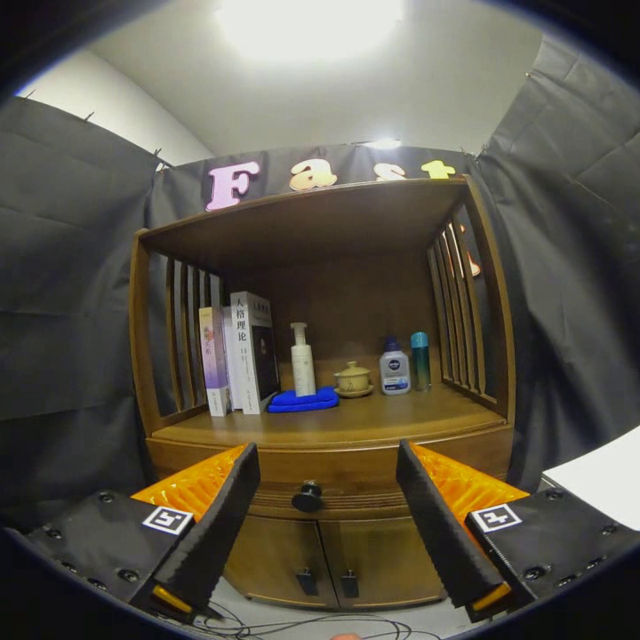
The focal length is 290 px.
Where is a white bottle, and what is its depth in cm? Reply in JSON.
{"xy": [300, 352], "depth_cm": 60.9}
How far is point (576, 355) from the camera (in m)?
0.72
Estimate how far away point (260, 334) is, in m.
0.60
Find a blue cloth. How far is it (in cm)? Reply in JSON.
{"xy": [287, 403], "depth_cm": 54.0}
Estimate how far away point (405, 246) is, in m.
0.63
